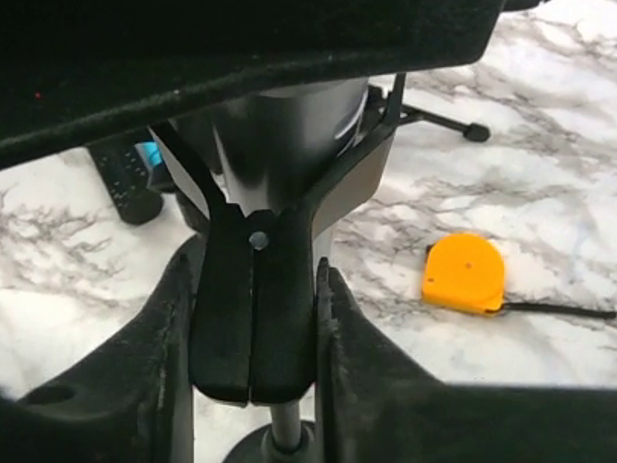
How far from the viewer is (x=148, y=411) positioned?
0.296 ft

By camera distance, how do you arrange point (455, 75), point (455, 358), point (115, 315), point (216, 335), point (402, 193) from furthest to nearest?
point (455, 75) > point (402, 193) > point (115, 315) > point (455, 358) > point (216, 335)

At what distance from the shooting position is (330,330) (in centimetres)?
10.5

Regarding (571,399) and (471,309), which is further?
(471,309)

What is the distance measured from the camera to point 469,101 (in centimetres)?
54.7

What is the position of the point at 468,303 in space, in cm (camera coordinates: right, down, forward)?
(11.3, 5.1, 43.3)

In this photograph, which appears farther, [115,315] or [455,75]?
[455,75]

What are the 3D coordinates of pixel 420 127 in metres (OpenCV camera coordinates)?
(0.100, -0.093, 0.534)

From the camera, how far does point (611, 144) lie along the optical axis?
0.52 meters

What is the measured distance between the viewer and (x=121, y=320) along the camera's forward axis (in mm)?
459

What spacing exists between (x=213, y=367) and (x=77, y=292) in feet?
1.30

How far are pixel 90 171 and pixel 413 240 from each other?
0.951 ft

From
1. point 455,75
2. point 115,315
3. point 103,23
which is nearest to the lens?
point 103,23

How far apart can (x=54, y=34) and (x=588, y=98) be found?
56.7cm

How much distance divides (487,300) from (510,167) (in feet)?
0.45

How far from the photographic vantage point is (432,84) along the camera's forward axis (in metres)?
0.56

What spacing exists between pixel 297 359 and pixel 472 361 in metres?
0.34

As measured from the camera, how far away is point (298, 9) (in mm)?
61

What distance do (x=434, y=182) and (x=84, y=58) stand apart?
465 millimetres

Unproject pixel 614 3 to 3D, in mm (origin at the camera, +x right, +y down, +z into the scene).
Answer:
(310, -230, 601)

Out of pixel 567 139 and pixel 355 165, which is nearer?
pixel 355 165

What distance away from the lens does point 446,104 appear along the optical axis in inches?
21.51

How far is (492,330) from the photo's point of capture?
43.9 cm
